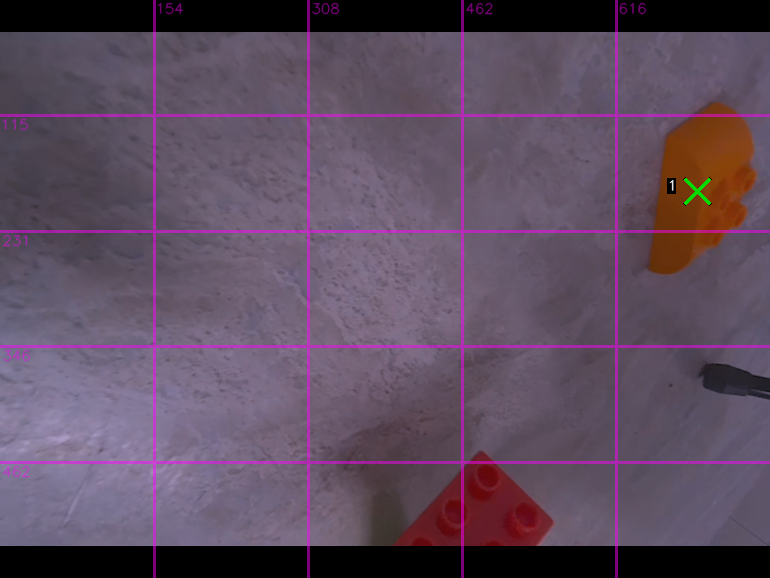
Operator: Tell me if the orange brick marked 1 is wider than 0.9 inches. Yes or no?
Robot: yes
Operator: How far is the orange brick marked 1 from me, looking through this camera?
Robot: 8 inches
